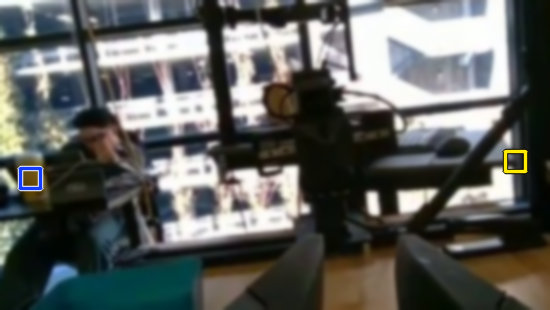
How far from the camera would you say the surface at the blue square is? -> It's 224 cm away.
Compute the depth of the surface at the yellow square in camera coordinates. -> About 83 cm from the camera.
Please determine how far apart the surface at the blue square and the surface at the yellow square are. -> Estimated: 213 cm.
